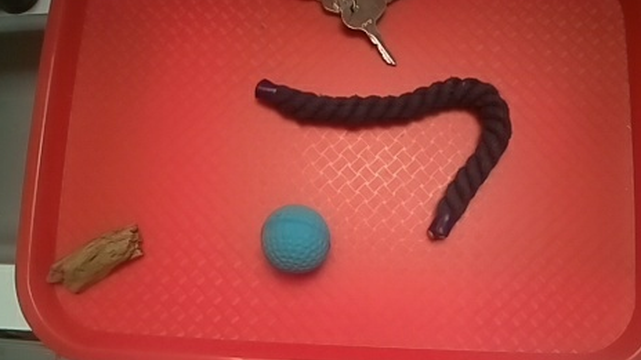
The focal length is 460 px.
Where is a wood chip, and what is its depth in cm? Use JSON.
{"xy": [96, 260], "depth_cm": 29.4}
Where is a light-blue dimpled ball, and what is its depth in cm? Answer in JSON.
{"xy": [294, 240], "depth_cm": 27.7}
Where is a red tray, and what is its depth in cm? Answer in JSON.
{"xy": [609, 184], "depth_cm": 30.2}
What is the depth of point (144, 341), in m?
0.291
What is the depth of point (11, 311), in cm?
30.7
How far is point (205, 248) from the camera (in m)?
0.301
